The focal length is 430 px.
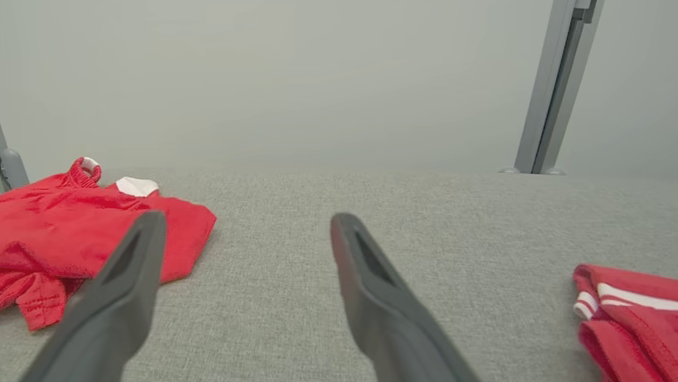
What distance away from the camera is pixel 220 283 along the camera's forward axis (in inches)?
11.13

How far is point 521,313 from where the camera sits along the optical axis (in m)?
0.271

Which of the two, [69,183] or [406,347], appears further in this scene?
[69,183]

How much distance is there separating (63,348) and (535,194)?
417 millimetres

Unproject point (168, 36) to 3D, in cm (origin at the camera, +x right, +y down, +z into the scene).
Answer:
(-28.0, -25.7, 68.3)

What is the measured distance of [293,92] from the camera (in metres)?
0.720

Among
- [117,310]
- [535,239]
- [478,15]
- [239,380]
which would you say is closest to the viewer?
[117,310]

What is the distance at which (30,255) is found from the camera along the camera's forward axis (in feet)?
0.831

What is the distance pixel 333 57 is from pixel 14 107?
630mm

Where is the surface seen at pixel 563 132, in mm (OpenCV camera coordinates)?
(349, -91, 744)

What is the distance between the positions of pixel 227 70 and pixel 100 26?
232mm

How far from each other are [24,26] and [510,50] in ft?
2.641

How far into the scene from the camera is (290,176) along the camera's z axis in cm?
44.3

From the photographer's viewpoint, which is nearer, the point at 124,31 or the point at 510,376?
the point at 510,376

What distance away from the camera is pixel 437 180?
1.454ft

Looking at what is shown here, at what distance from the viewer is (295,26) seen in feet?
2.207

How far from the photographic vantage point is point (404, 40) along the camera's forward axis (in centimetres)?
68.0

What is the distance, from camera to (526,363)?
24.0 cm

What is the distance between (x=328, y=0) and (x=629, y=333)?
57.6cm

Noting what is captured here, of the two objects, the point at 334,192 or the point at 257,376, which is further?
the point at 334,192

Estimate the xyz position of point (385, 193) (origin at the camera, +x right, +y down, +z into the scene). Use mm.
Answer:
(42, 3, 409)

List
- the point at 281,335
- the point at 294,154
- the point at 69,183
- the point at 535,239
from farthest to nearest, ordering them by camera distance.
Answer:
1. the point at 294,154
2. the point at 69,183
3. the point at 535,239
4. the point at 281,335

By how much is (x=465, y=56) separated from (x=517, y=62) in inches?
2.96
